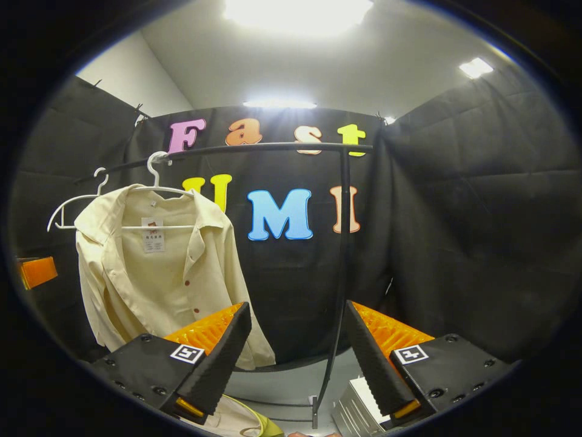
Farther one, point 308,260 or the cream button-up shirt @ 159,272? Point 308,260 lies farther out.
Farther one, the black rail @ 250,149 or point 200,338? The black rail @ 250,149 lies farther out.
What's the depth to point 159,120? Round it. Around 98 cm.
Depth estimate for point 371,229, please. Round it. Around 103 cm.
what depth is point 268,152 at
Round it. Around 106 cm.
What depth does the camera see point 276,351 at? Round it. 96 cm from the camera.
